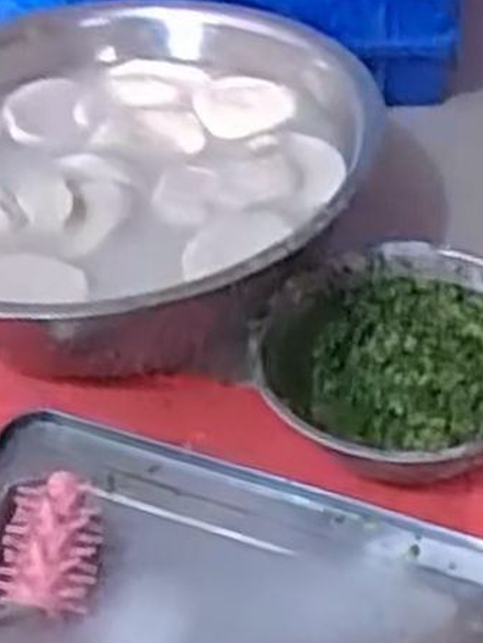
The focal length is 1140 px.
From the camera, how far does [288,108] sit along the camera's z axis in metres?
0.896

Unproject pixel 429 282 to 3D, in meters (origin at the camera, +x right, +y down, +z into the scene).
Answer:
(0.126, -0.026, 0.762)

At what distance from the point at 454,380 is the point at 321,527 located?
0.400 ft

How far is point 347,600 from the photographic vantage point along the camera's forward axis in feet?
2.069

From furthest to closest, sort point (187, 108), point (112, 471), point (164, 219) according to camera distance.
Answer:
point (187, 108) > point (164, 219) > point (112, 471)

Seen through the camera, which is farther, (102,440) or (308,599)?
(102,440)

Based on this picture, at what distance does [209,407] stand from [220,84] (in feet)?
0.998

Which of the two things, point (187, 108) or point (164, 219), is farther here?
point (187, 108)

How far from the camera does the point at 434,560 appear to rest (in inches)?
25.22

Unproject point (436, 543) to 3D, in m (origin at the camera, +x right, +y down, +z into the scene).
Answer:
(0.113, 0.129, 0.648)

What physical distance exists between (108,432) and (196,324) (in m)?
0.091

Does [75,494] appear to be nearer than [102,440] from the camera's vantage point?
Yes

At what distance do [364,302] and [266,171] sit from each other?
13.8 cm

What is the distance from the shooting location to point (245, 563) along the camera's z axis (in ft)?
2.158

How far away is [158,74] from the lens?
952mm

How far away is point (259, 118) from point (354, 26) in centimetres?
15.0

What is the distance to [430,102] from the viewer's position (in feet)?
3.380

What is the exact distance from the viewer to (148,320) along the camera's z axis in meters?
0.714

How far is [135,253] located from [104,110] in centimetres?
17.8

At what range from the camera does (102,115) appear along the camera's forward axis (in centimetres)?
89.9

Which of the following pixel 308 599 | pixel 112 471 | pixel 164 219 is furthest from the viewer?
pixel 164 219

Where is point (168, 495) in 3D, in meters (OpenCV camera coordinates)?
(-0.044, 0.107, 0.695)

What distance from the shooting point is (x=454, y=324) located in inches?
28.53
